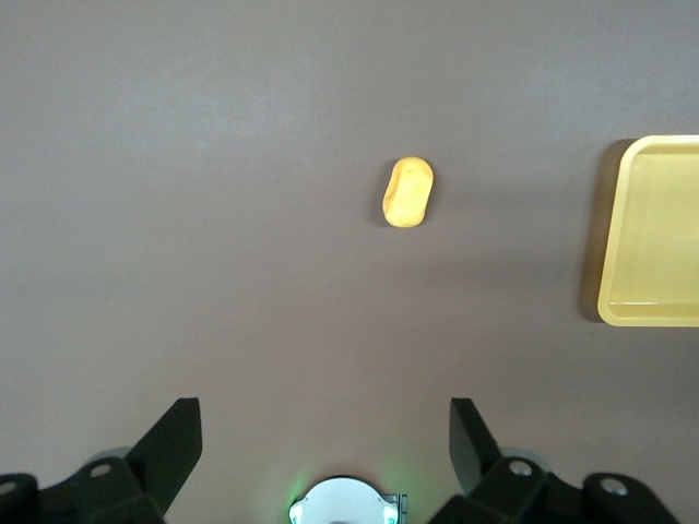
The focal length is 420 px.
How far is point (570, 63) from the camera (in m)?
0.534
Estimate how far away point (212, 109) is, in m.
0.566
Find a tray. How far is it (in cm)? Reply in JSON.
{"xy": [652, 235], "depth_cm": 59.1}
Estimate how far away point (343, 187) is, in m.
0.588
